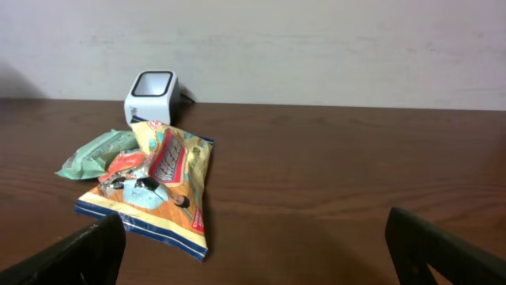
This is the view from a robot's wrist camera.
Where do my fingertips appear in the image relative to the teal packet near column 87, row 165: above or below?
below

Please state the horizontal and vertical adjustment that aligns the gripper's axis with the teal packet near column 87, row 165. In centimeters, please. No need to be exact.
left: 22 centimeters, then down: 10 centimeters

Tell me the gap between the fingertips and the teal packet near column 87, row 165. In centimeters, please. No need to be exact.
34 centimeters

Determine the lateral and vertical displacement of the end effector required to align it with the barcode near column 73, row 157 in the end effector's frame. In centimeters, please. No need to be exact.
left: 25 centimeters, then down: 10 centimeters

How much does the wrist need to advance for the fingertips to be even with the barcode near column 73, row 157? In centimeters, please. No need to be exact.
24 centimeters

